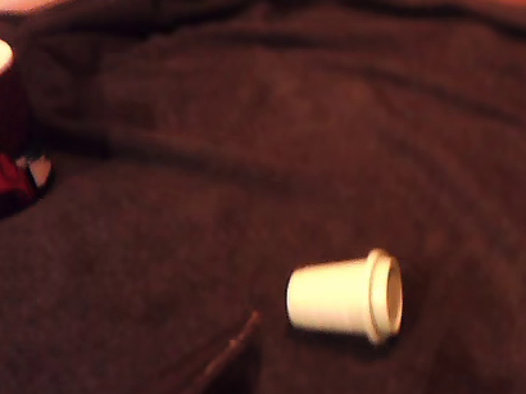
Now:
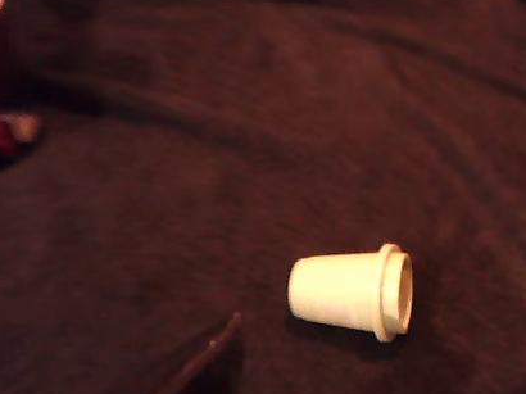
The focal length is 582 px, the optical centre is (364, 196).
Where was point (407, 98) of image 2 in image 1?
[394, 126]
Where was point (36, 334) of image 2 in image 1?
[54, 354]
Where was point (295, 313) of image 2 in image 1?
[294, 323]
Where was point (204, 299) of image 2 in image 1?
[209, 315]
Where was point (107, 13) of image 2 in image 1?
[113, 67]
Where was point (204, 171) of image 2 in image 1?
[207, 201]
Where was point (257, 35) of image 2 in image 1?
[253, 78]
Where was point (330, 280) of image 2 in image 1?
[324, 287]
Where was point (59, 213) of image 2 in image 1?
[73, 246]
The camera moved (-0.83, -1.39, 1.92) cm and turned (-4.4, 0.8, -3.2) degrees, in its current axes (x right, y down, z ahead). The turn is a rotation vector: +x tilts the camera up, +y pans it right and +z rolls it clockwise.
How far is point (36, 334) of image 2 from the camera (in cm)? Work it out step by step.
Same point in image 1: (54, 354)
Lens distortion: small
With the camera's turn undone = (54, 354) rotated by (4.4, -0.8, 3.2) degrees = (42, 290)
Disparity in y = 290 − 334 = -44 px
Pixels from centre = 290 − 196 = 94 px
Depth = (focal length × move down − pixels from centre × move ahead) / disparity = (582 × (-1.39) − 94 × 1.92) / (-44) = (-808.98 − 180.48) / (-44) = -989.46 / (-44) = 22.5 cm
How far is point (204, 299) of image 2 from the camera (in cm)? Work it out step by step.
Same point in image 1: (209, 315)
Lens distortion: small
With the camera's turn undone = (209, 315) rotated by (4.4, -0.8, 3.2) degrees = (197, 261)
Disparity in y = 261 − 299 = -38 px
Pixels from centre = 261 − 196 = 65 px
Depth = (focal length × move down − pixels from centre × move ahead) / disparity = (582 × (-1.39) − 65 × 1.92) / (-38) = (-808.98 − 124.8) / (-38) = -933.78 / (-38) = 24.6 cm
